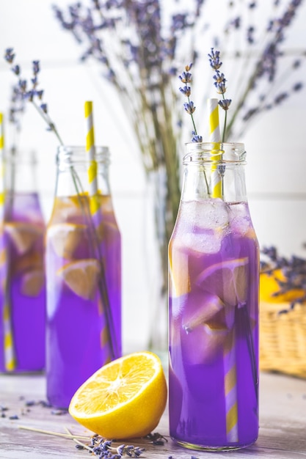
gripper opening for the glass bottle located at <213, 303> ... 5.0 cm
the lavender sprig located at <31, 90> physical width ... 1.6 cm
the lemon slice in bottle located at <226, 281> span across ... 2.8 cm
